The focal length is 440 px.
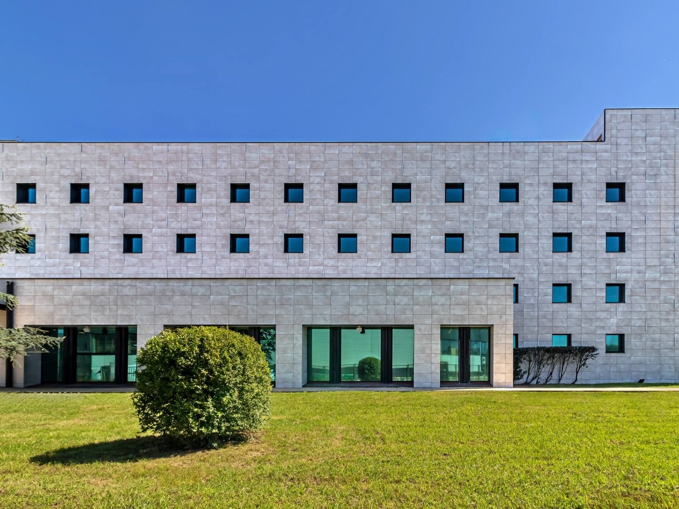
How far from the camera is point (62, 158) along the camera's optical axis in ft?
79.3

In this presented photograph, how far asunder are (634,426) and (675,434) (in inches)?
37.7

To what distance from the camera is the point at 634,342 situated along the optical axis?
71.8 feet

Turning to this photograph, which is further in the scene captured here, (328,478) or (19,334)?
(19,334)

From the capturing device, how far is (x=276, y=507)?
6.37m

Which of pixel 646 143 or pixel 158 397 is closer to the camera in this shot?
pixel 158 397

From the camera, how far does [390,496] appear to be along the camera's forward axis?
6.61 m

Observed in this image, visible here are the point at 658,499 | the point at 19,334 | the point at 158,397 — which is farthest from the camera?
the point at 19,334

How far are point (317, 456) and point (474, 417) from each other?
5.43 meters

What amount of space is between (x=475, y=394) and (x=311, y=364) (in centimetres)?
795

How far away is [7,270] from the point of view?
24.0 metres

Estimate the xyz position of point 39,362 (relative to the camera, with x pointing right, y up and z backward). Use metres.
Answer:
(-14.25, -5.15, -21.98)

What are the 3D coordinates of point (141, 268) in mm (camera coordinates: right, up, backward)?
(-10261, -731, -23649)

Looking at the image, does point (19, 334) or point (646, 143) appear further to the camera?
point (646, 143)

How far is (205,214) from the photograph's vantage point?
23.7 meters

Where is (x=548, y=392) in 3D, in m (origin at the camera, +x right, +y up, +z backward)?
(8.40, -5.56, -16.99)

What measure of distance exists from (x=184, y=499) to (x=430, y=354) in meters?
14.2

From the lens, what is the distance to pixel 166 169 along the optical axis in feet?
78.6

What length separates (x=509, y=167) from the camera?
75.1ft

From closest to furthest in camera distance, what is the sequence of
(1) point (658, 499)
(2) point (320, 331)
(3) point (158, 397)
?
(1) point (658, 499) < (3) point (158, 397) < (2) point (320, 331)

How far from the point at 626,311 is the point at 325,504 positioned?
2189 centimetres

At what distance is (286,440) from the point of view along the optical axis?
9.91m

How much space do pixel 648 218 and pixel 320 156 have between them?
705 inches
